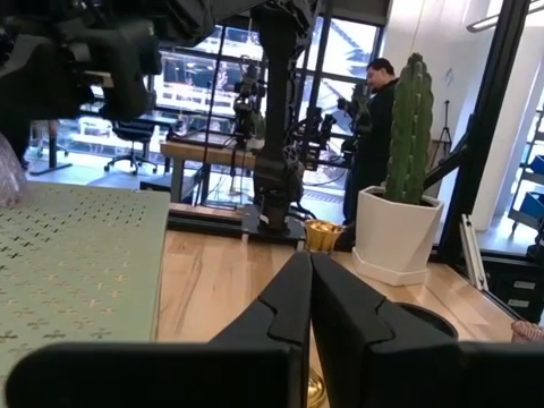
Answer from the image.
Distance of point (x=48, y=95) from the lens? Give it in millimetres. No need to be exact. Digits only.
261
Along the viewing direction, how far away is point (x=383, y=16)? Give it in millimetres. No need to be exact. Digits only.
4481
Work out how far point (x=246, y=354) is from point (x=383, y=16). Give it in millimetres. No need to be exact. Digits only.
5199
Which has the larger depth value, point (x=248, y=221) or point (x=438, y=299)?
point (x=248, y=221)
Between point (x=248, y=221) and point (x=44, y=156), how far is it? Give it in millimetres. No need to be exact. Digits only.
4564
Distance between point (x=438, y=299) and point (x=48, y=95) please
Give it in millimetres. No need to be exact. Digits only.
591
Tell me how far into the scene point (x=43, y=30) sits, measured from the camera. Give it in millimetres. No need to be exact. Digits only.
269
